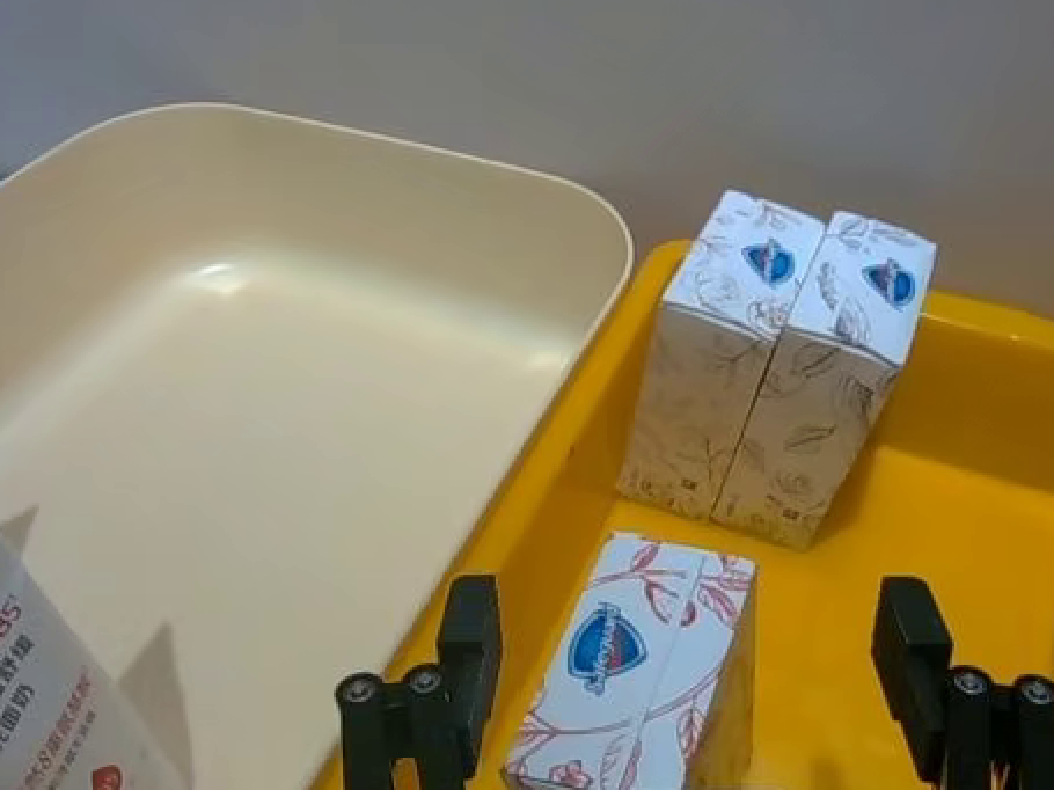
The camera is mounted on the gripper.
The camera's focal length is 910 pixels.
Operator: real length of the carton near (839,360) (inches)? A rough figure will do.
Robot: 4 inches, roughly.
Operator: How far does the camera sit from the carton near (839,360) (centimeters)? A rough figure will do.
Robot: The carton near (839,360) sits about 25 centimeters away.
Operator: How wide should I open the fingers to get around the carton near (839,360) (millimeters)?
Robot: Looks like 34 millimeters.
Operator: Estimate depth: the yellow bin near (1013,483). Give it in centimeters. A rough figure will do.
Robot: It's roughly 34 centimeters from the lens.
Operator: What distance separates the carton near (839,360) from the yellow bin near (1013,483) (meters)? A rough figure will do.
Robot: Somewhere around 0.13 meters.
